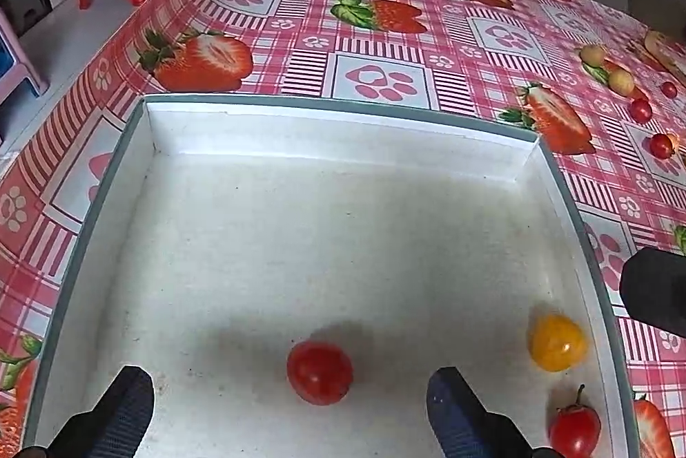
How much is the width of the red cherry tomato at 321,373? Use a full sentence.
The red cherry tomato at 321,373 is approximately 2.3 cm in width.
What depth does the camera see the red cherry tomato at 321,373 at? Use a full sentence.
Along the camera's viewing axis, the red cherry tomato at 321,373 is 14.2 cm out.
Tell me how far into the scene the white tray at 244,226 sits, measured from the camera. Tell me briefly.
The white tray at 244,226 sits 19.0 cm from the camera.
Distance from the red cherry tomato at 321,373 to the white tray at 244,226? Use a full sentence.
The distance from the white tray at 244,226 to the red cherry tomato at 321,373 is 7.8 cm.
